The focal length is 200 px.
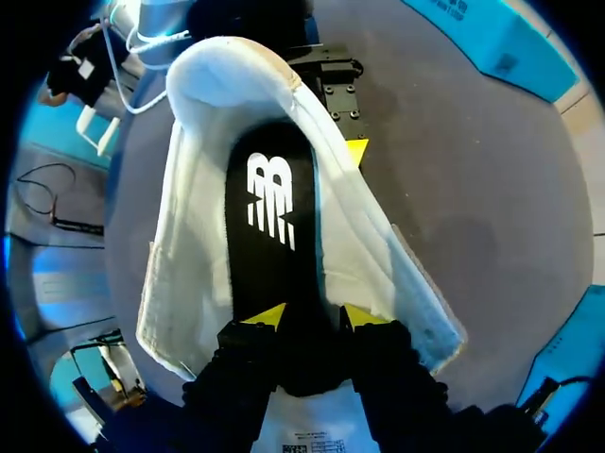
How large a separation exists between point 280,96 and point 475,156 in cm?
17.9

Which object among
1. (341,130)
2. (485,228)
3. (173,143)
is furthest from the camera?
(485,228)

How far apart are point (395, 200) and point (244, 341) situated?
13.5 centimetres

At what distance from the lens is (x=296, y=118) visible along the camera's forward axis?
0.070 m

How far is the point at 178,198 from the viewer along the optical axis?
0.250 ft

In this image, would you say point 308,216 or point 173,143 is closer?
point 173,143

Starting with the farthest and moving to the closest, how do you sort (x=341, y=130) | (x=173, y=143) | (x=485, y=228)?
(x=485, y=228) → (x=341, y=130) → (x=173, y=143)

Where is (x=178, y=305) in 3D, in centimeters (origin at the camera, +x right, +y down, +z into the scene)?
(-7.0, 3.7, 7.8)

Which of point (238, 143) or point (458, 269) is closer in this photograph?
point (238, 143)

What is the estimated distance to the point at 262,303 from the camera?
114 mm

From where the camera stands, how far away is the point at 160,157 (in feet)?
0.584

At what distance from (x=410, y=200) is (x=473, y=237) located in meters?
0.067

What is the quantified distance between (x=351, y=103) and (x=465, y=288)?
0.547ft

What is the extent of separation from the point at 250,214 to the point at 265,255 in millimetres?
26

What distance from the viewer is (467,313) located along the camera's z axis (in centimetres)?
12.5

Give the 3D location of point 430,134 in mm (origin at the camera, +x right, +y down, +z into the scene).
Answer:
(102, -87, 140)

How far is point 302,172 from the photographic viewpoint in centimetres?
11.1

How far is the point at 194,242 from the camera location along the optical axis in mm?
92

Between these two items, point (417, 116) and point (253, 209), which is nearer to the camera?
point (253, 209)

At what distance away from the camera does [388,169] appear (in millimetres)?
143

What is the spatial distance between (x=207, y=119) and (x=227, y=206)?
54 mm

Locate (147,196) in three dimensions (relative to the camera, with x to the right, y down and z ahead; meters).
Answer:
(-0.206, -0.043, 0.176)

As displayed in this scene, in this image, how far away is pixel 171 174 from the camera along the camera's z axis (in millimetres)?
69
